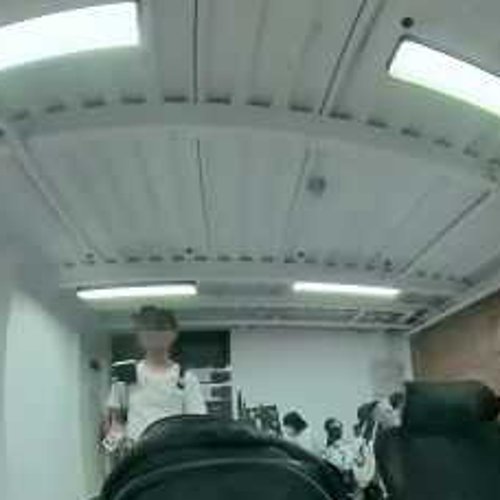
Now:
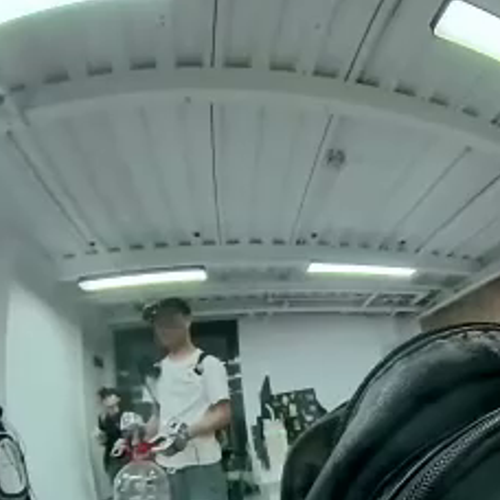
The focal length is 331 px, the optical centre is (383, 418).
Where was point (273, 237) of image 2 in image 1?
[262, 255]
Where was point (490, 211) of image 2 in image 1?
[470, 235]
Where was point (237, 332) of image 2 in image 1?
[230, 342]
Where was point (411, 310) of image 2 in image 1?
[399, 327]
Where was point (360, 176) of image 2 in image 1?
[341, 201]
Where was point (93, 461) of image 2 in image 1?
[84, 460]
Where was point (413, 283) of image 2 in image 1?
[400, 302]
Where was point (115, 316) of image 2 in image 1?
[112, 322]
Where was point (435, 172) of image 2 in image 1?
[413, 198]
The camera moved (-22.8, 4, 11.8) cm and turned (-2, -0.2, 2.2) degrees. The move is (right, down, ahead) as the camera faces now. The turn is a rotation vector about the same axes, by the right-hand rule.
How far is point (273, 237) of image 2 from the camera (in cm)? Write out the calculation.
In image 1: (262, 255)
Lens distortion: too large to triangulate
Estimated depth ≈ 301.7 cm
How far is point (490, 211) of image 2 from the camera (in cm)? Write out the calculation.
In image 1: (470, 235)
Lens distortion: too large to triangulate
Estimated depth ≈ 289.8 cm
